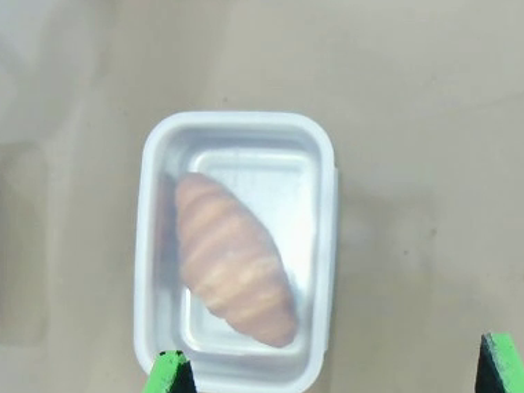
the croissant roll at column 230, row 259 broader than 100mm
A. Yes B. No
B
